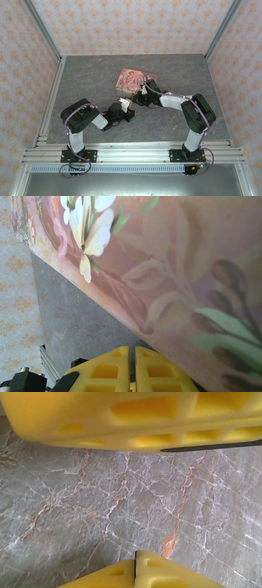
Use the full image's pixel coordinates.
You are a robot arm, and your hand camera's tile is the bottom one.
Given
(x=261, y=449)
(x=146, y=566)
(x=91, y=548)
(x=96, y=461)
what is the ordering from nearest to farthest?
(x=146, y=566) < (x=91, y=548) < (x=96, y=461) < (x=261, y=449)

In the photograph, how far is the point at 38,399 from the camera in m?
0.039

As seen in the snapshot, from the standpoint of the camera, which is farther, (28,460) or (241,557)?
(241,557)

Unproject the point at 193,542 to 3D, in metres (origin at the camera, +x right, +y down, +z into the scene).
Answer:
(0.032, 0.027, 0.129)

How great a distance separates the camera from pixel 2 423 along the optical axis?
113 mm

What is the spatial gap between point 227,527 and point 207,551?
0.078 feet

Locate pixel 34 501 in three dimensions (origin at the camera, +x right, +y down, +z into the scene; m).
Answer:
(-0.040, 0.004, 0.103)

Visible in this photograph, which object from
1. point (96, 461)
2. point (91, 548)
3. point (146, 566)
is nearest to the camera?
point (146, 566)

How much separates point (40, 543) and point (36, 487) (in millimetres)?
24

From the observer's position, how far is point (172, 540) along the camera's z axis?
0.124m

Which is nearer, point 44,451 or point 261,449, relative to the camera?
point 44,451

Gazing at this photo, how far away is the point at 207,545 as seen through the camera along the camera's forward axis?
0.133 metres

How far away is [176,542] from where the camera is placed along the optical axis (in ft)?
0.410

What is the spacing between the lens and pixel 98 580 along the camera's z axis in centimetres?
7.5

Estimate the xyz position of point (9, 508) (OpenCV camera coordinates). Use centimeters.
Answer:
(-4.7, 0.7, 9.8)

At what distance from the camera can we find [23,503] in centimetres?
10.1

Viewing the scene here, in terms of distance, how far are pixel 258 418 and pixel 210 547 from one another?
0.099 metres

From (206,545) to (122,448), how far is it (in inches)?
3.46

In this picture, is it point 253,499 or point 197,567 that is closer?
point 197,567

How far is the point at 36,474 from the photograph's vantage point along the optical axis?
0.357ft

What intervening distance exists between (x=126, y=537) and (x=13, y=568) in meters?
0.047

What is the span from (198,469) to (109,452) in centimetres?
6.0

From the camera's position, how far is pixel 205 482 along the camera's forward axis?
0.154 m
